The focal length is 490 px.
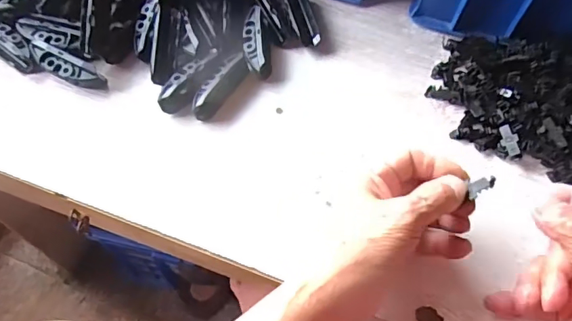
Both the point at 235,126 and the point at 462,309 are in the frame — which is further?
the point at 235,126

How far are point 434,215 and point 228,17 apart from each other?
0.26 metres

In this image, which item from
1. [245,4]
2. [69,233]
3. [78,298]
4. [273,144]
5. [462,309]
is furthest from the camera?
[78,298]

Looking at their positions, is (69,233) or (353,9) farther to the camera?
(69,233)

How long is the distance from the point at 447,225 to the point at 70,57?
336 millimetres

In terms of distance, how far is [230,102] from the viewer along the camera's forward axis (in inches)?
16.73

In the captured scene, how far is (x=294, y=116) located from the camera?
42.4 cm

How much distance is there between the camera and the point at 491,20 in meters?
0.45

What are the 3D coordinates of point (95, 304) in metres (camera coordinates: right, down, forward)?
(-0.427, 0.322, 1.089)

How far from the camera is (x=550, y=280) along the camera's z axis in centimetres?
31.9

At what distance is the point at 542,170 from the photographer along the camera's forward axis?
40.0cm

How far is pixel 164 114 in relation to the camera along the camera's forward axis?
41.8 cm

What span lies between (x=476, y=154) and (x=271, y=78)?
7.46 inches

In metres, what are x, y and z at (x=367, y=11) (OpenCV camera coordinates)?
(0.081, -0.149, 0.486)

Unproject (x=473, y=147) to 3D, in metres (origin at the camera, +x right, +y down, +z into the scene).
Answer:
(0.160, -0.011, 0.414)

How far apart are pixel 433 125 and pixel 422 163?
0.10 metres

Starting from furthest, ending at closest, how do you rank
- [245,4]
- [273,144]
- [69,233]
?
[69,233], [245,4], [273,144]

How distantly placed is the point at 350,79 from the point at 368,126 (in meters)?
0.05

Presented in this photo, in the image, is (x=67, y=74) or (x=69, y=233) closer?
(x=67, y=74)

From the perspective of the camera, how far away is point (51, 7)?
0.44m

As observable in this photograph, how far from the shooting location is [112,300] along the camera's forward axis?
3.561 feet

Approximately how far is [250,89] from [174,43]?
0.08 m

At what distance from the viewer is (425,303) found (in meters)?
0.35
